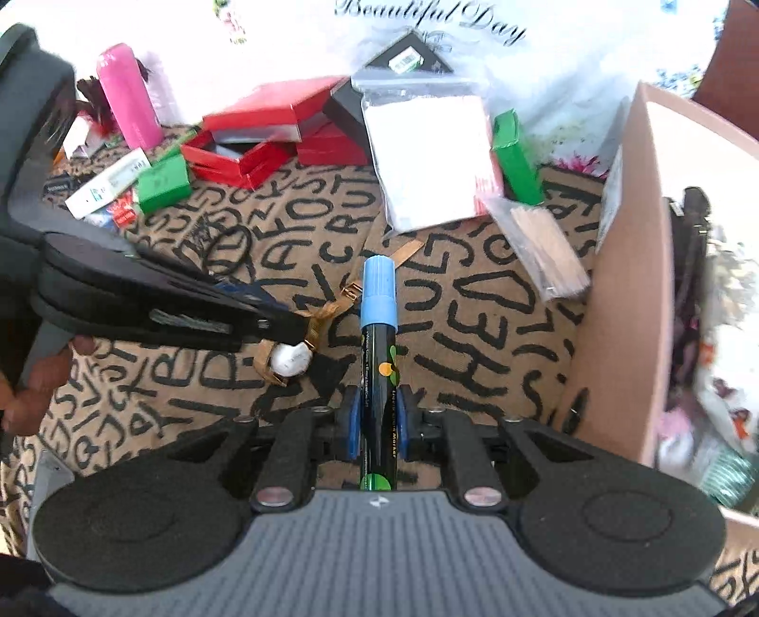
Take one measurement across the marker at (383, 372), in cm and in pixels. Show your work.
Physical span ~ 1.4 cm
Edge pixels: (362, 372), (398, 372)
Span in pixels = 398 - 362 = 36 px
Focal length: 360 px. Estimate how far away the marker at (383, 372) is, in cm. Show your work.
Depth = focal length * physical span / span in pixels = 360 * 1.4 / 36 = 14.0 cm
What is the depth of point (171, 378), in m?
0.220
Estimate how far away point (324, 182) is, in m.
0.298
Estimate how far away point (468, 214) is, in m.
0.245
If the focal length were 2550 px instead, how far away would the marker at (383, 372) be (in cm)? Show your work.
Depth = focal length * physical span / span in pixels = 2550 * 1.4 / 36 = 99.2 cm
